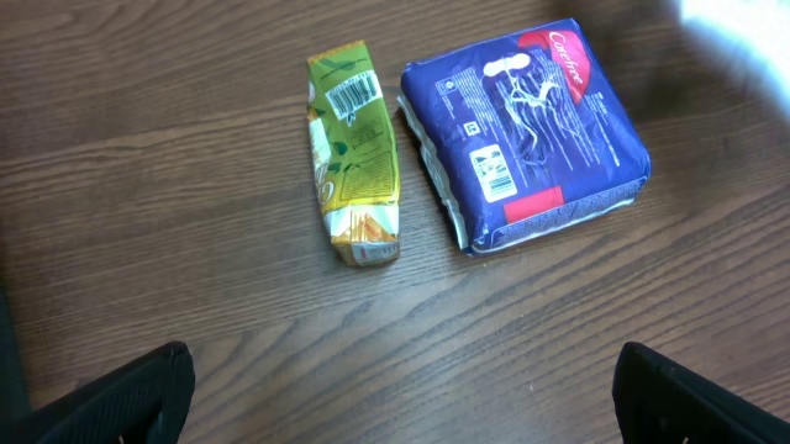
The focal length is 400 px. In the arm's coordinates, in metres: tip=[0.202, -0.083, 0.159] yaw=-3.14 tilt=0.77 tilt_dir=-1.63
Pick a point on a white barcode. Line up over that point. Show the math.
White barcode: pixel (489, 162)
Going straight down, the gripper lands at: (377, 355)
Error right in the image: about 0.062 m
Error up in the image: about 0.110 m
Image right, in the arm's axes = (cos(yaw), sin(yaw)) = (cos(-3.14), sin(-3.14)) = (-1.000, -0.002)
Image up, in the arm's axes = (-sin(yaw), cos(yaw)) = (0.002, -1.000)
Move = error right * image right + error up * image up = 0.062 * (-1.000, -0.002) + 0.110 * (0.002, -1.000) = (-0.062, -0.110) m
Target = tip + move = (0.202, -0.083) + (-0.062, -0.110) = (0.140, -0.193) m
Distance to move = sqrt((-0.062)^2 + (-0.110)^2) = 0.126 m
Lined up already (within 0.02 m)? 0.126 >= 0.02, so no
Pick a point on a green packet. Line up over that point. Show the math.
Green packet: pixel (352, 135)
Going straight down, the gripper lands at: (377, 355)
Error right in the image: about -0.019 m
Error up in the image: about 0.126 m
Image right, in the arm's axes = (cos(yaw), sin(yaw)) = (cos(-3.14), sin(-3.14)) = (-1.000, -0.002)
Image up, in the arm's axes = (-sin(yaw), cos(yaw)) = (0.002, -1.000)
Move = error right * image right + error up * image up = -0.019 * (-1.000, -0.002) + 0.126 * (0.002, -1.000) = (0.019, -0.126) m
Target = tip + move = (0.202, -0.083) + (0.019, -0.126) = (0.221, -0.209) m
Distance to move = sqrt(0.019^2 + (-0.126)^2) = 0.127 m
Lined up already (within 0.02 m)? 0.127 >= 0.02, so no
